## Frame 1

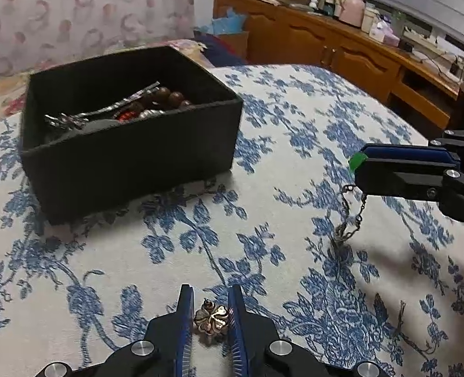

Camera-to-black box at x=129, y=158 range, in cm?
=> 14.7 centimetres, roughly.
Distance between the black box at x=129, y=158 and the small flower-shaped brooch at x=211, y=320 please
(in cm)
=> Somewhere around 9.4 centimetres.
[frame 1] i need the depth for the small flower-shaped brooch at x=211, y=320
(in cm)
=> Approximately 11.9 centimetres.
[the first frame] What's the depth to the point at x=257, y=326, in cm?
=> Roughly 8.6 centimetres from the viewpoint.
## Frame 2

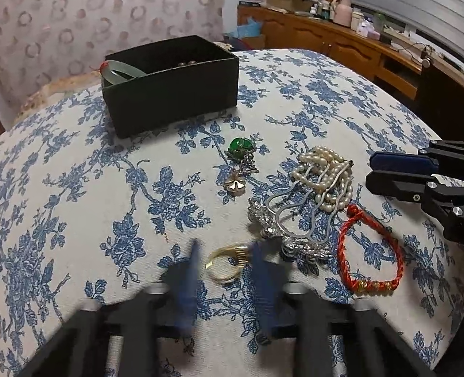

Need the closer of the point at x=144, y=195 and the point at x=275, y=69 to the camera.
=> The point at x=144, y=195, it seems.
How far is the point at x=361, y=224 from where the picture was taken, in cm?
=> Roughly 14.3 centimetres.
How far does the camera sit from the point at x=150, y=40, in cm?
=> Around 158.1 centimetres.
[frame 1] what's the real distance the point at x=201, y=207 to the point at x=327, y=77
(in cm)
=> I get 33.2 centimetres.
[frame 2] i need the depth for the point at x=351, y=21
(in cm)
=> It's about 109.2 centimetres away.
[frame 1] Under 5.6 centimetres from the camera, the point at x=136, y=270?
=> No
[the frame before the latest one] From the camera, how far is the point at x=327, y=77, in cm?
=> That's 39.8 centimetres.
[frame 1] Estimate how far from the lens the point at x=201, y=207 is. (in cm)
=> I'd say 17.5 centimetres.
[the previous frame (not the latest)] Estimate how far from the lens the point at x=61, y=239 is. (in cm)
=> 14.2 centimetres.
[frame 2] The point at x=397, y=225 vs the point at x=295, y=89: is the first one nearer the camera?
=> Yes
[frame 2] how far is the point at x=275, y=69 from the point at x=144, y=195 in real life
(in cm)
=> roughly 27.8 centimetres
